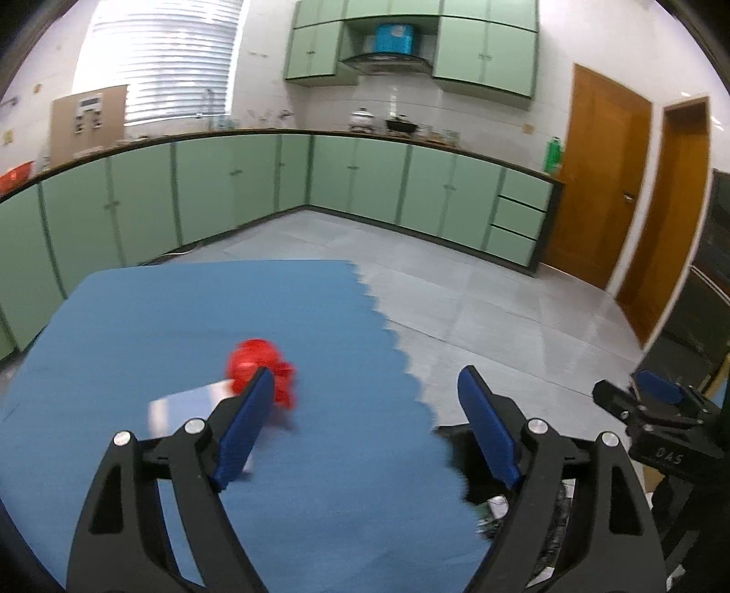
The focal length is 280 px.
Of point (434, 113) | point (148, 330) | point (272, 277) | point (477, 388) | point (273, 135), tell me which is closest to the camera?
point (477, 388)

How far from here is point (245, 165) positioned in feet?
5.502

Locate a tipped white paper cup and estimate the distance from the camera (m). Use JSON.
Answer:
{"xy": [191, 406], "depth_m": 0.168}

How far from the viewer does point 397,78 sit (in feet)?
6.746

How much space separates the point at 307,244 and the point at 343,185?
2.544 ft

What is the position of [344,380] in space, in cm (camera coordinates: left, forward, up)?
(2.2, 25.7, -7.6)

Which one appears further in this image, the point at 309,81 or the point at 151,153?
the point at 309,81

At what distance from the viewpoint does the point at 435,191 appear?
1.940 meters

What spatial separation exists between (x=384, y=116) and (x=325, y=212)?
1.129 m

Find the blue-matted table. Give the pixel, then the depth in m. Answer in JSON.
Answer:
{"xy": [182, 319], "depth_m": 0.298}

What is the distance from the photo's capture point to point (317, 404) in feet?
0.757

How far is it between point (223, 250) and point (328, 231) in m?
0.817

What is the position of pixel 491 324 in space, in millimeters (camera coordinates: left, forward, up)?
(-603, 1284, -118)

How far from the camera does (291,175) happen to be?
2162mm

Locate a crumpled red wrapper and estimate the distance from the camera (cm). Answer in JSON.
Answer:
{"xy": [250, 356], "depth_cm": 21.6}

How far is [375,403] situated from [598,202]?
8.936 ft

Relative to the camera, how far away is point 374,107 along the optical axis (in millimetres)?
2289

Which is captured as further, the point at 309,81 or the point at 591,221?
the point at 309,81

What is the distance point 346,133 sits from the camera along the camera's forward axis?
2.044m

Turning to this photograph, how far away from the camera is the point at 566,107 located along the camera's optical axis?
1516mm
